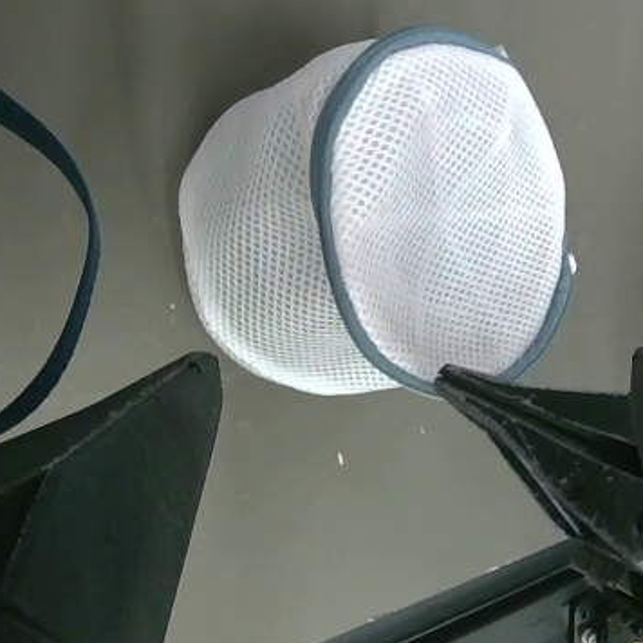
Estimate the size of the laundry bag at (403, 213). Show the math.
True size ≈ 18.9 cm
Edges: (185, 254), (561, 184)
Size in the image = sqrt((561 - 185)^2 + (254 - 184)^2) = 382 px
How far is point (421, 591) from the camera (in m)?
0.485
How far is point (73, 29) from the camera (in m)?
0.326
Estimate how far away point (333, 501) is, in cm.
43.7
